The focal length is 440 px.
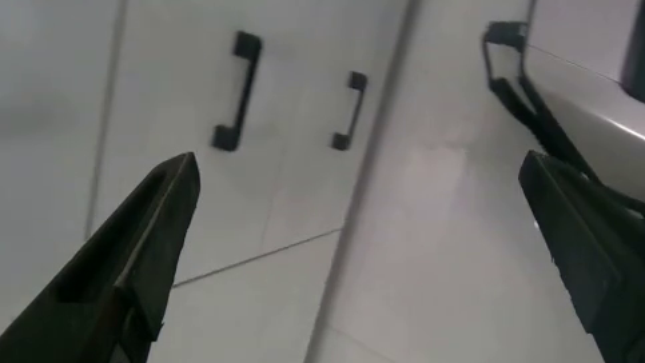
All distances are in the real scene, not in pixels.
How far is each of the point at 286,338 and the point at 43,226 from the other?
13.44 inches

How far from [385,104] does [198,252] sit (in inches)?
11.45

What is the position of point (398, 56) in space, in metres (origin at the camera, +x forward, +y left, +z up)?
(0.513, -0.088, 0.146)

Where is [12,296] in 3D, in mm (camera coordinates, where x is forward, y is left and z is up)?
(245, 172, -64)

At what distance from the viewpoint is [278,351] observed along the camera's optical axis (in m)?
0.521

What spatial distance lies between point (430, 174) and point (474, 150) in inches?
2.91

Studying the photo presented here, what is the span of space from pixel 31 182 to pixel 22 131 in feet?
0.093

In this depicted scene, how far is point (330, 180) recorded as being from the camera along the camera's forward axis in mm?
484

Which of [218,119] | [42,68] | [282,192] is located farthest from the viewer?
[282,192]

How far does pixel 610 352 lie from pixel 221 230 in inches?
12.31

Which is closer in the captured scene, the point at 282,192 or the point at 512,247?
the point at 282,192

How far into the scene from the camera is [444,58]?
664 mm

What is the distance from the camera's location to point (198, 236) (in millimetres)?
350

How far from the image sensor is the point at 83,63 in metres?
0.235

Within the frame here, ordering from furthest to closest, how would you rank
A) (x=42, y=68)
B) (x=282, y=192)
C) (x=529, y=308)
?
(x=529, y=308)
(x=282, y=192)
(x=42, y=68)

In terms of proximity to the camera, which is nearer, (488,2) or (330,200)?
(330,200)

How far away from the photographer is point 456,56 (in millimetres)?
656

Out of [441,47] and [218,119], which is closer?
[218,119]

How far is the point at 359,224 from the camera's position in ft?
1.906

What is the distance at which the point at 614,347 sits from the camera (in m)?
0.089

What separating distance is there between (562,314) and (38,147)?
616mm

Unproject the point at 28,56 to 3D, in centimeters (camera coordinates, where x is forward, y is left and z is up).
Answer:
(21.3, 14.1, 6.0)

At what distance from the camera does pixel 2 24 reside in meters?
0.201
